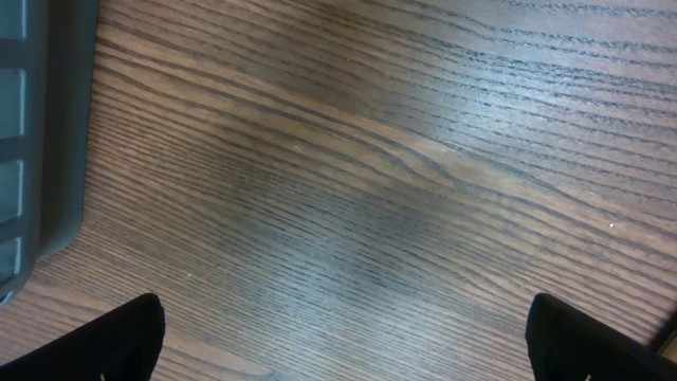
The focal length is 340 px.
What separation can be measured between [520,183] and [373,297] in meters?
0.095

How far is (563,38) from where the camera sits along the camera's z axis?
0.142 meters

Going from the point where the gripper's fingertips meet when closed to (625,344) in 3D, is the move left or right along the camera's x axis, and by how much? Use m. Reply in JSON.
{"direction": "right", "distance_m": 0.056}

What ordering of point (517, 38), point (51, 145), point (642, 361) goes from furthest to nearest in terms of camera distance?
point (51, 145)
point (517, 38)
point (642, 361)

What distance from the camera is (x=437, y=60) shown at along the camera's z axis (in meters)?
0.151

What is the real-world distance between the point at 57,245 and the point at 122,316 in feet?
0.509

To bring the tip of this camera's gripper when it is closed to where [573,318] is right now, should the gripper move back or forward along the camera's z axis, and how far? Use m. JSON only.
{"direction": "back", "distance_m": 0.020}

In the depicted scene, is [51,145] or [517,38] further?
[51,145]

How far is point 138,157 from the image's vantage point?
0.186 meters

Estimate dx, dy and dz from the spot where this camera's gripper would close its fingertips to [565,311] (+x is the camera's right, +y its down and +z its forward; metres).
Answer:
(0.052, -0.006, -0.018)

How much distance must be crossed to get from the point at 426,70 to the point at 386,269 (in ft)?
0.331

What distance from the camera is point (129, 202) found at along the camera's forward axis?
195 millimetres

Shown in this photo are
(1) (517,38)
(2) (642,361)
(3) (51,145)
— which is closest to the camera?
(2) (642,361)

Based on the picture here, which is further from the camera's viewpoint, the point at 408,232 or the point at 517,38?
the point at 408,232

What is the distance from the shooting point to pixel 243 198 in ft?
0.601

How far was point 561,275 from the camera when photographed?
0.558ft

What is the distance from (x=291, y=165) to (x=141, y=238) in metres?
0.104

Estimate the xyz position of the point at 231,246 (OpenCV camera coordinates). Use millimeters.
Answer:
(-61, 31, 193)

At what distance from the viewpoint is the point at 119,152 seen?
0.187 metres

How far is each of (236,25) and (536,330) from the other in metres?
0.166

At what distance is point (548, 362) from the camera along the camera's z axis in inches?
3.12

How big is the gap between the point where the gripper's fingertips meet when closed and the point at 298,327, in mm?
118

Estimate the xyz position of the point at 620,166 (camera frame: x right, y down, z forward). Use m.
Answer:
(0.125, -0.011, 0.152)

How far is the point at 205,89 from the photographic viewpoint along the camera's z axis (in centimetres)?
17.0

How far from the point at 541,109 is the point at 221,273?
0.185 metres

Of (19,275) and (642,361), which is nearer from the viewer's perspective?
(642,361)

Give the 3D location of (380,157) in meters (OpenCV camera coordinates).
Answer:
(0.019, -0.017, 0.167)
